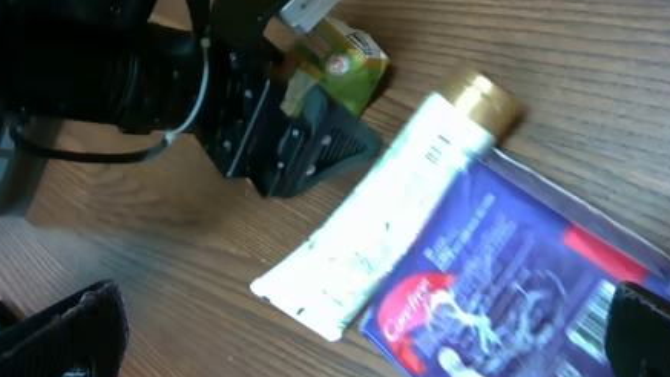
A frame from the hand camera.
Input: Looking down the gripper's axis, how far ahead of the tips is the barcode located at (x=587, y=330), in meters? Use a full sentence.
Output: Looking down the gripper's axis, the fingertips are behind the barcode located at (x=587, y=330) by 0.100 meters.
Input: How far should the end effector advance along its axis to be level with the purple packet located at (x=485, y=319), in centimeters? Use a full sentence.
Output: In the pointing direction, the distance still to close between the jaws and the purple packet located at (x=485, y=319) is 11.8 centimeters.
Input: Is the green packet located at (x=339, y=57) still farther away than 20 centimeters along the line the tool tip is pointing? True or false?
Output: true
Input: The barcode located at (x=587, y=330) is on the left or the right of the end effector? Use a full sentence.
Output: With the gripper as reference, the barcode located at (x=587, y=330) sits to the right.
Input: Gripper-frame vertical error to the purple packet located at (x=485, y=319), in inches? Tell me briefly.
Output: Shift 4.9 inches down.
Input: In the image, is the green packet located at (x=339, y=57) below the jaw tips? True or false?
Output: False.
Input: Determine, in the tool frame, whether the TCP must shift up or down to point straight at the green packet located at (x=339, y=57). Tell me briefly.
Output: Shift down.
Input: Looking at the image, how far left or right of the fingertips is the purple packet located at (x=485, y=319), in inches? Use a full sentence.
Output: The left/right gap between the gripper fingers and the purple packet located at (x=485, y=319) measures 2.4 inches to the right.
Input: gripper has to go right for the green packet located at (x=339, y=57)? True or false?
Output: false
